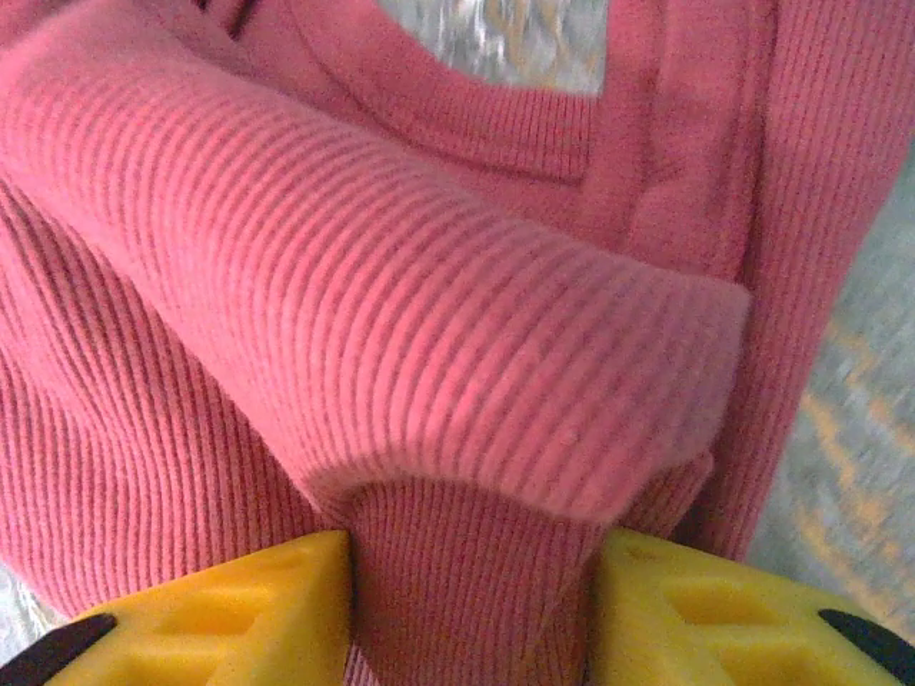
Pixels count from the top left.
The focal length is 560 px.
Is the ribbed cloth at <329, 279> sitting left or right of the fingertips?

left

